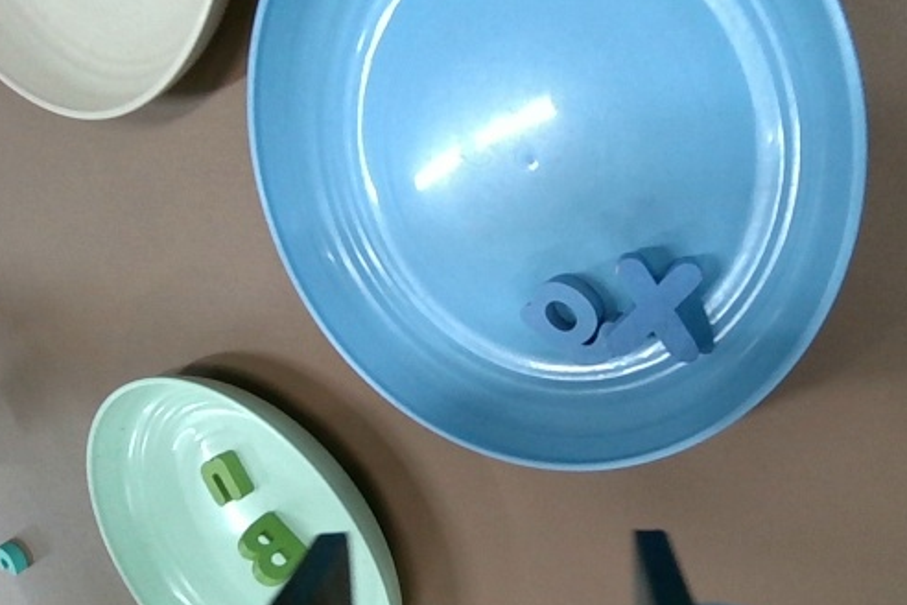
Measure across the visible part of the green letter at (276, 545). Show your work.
Real size ~ 2.6 cm
Endpoints: (253, 567), (292, 531)
Size in pixels = sqrt((292 - 253)**2 + (567 - 531)**2) = 53 px
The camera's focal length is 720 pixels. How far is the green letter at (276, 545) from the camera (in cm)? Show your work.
Depth = focal length * real size / size in pixels = 720 * 2.6 / 53 = 35.3 cm
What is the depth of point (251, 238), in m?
0.30
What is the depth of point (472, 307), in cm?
25.5
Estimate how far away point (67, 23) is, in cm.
29.5
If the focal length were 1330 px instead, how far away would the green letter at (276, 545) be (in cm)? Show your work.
Depth = focal length * real size / size in pixels = 1330 * 2.6 / 53 = 65.2 cm
